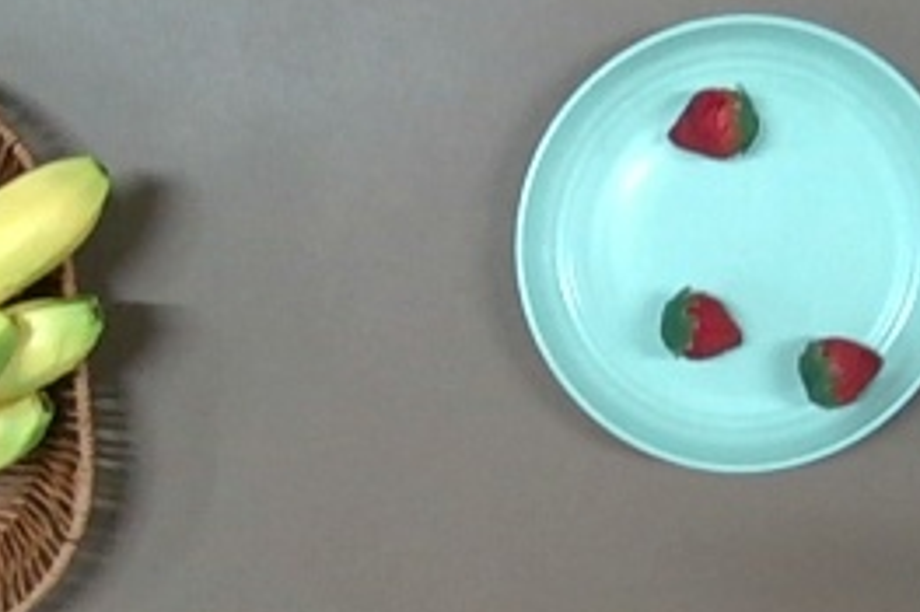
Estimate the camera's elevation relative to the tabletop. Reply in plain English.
It's 62.4 centimeters up.
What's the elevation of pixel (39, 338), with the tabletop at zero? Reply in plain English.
It's 6.3 centimeters up.
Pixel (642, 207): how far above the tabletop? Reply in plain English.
Its height is 0.0 centimeters.
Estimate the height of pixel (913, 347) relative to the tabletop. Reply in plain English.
Its height is 1.8 centimeters.
